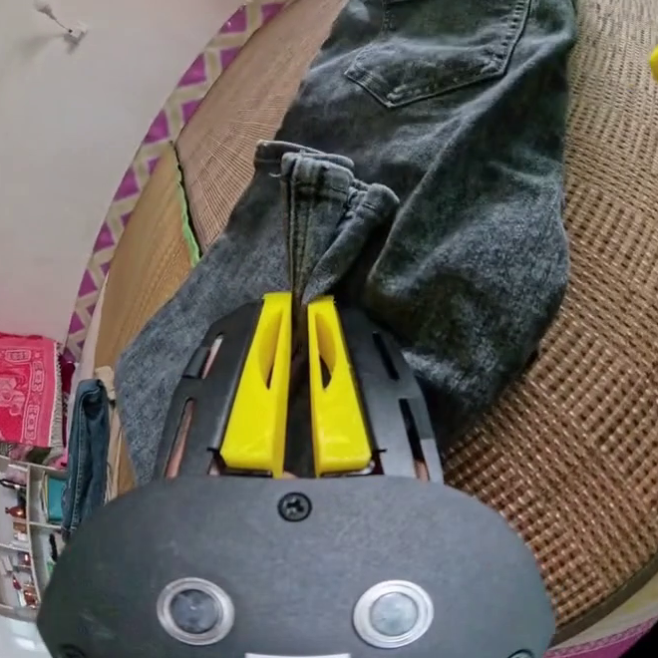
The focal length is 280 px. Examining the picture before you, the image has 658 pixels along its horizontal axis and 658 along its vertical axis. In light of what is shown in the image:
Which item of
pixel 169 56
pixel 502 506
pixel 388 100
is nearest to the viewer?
pixel 502 506

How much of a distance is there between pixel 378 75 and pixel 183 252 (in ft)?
2.244

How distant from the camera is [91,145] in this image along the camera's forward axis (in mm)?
1396

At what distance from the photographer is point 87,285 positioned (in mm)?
2053

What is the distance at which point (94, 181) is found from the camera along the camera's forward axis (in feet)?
5.223

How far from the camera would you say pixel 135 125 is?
59.08 inches

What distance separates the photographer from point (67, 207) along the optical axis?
1571mm

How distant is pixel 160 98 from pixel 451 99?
8.031 feet

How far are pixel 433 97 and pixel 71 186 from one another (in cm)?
271.3

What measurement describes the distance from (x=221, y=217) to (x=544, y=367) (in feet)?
2.281

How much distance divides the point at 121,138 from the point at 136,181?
405mm

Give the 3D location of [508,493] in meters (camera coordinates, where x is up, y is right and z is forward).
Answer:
(-0.127, 0.135, 0.170)

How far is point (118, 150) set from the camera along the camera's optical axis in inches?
61.05

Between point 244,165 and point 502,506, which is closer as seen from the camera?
point 502,506

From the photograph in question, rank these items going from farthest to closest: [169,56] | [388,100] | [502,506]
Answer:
[169,56], [388,100], [502,506]

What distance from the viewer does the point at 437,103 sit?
0.822 ft

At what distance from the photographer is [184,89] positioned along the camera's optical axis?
1512 millimetres

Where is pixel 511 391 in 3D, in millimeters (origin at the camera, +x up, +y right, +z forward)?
(-51, 141, 193)

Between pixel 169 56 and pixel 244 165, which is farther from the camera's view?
pixel 169 56

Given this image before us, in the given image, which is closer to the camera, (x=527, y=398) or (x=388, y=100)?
(x=527, y=398)

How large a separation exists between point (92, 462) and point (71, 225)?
2.265m

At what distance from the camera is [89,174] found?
1534 millimetres

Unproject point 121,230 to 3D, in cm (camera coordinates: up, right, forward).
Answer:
(82.0, -183.7, 195.7)
